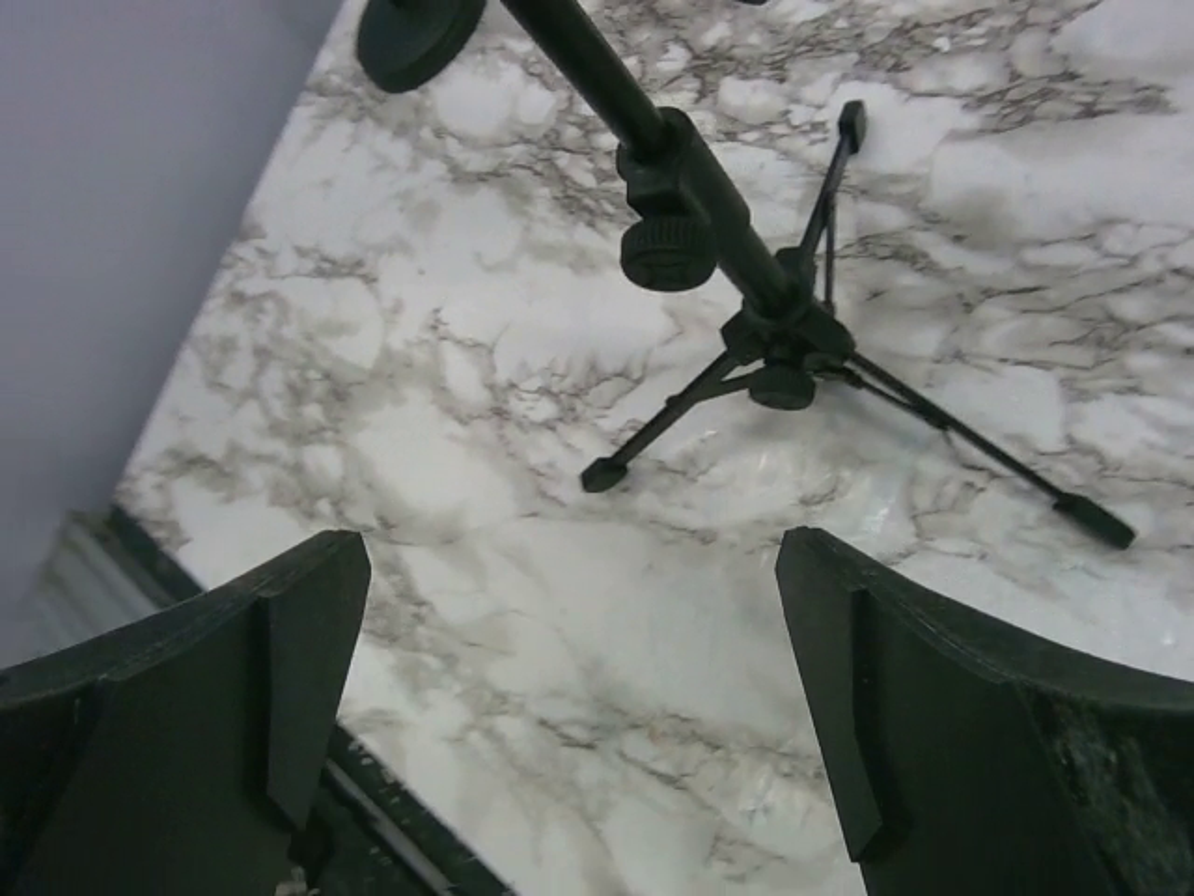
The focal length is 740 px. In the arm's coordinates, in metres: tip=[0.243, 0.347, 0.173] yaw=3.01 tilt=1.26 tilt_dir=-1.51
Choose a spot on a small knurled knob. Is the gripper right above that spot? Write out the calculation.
Small knurled knob: at (668, 251)
Going straight down, the gripper lands at: (802, 620)
Error right in the image ≈ 0.024 m, ignoring height (the point only appears left of the landing spot because of the viewpoint)
Error up in the image ≈ 0.065 m
Image right, in the arm's axes = (cos(yaw), sin(yaw)) = (cos(3.01), sin(3.01)) = (-0.991, 0.131)
Image up, in the arm's axes = (-sin(yaw), cos(yaw)) = (-0.131, -0.991)
Move = error right × image right + error up × image up = 0.024 × (-0.991, 0.131) + 0.065 × (-0.131, -0.991) = (-0.032, -0.061) m
New position = tip + move = (0.243, 0.347) + (-0.032, -0.061) = (0.211, 0.286) m
Length of the move = √((-0.032)² + (-0.061)²) = 0.069 m
Lined up (within 0.02 m)? 0.069 ≥ 0.02, so no
